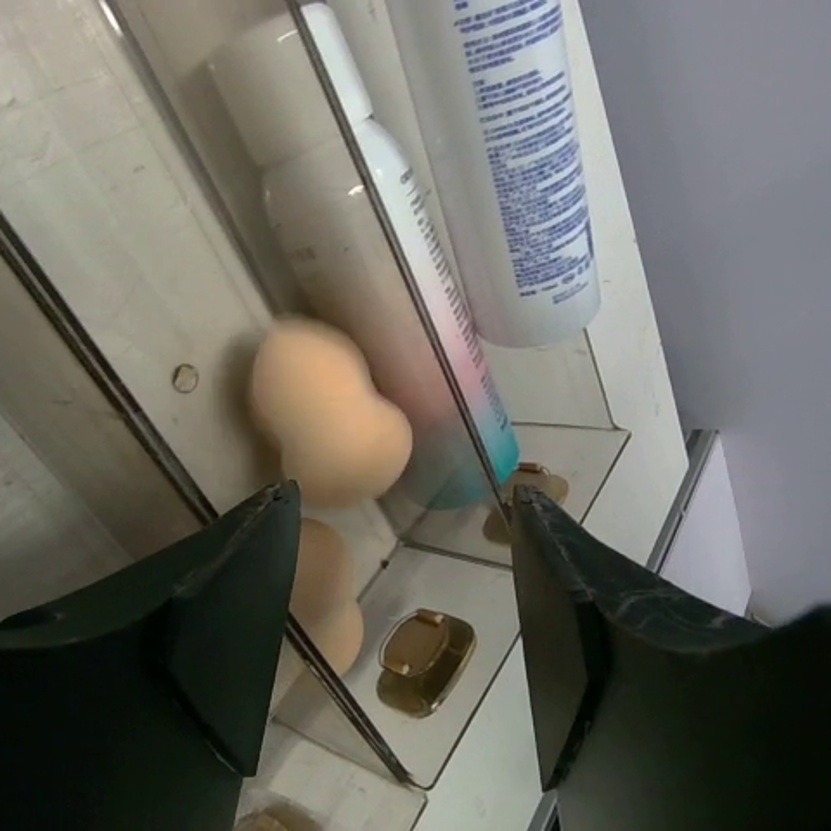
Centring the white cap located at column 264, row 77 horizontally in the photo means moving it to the right.
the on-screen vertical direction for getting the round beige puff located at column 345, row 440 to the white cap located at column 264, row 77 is up
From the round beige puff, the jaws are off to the right as seen in the photo.
